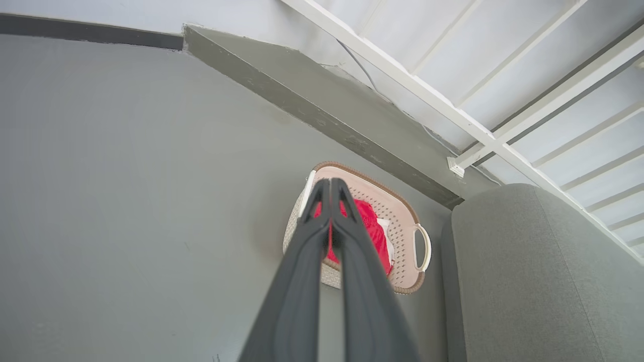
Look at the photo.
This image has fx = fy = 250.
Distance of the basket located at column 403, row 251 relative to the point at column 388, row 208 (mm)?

The straight-line distance between the point at column 388, row 208 and the basket located at column 403, row 251 is 105 mm.

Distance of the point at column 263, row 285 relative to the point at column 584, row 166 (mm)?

The straight-line distance between the point at column 584, row 166 and the point at column 263, row 285 is 1182 mm.

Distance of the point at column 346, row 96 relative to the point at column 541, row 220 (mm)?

The straight-line distance between the point at column 541, row 220 and the point at column 346, row 96 is 640 mm.

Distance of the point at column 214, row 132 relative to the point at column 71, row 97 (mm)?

The straight-line distance between the point at column 71, row 97 and the point at column 214, row 132 is 284 mm.

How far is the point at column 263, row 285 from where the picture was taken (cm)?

The point at column 263, row 285 appears at a camera distance of 46 cm.

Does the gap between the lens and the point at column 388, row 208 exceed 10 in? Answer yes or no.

yes

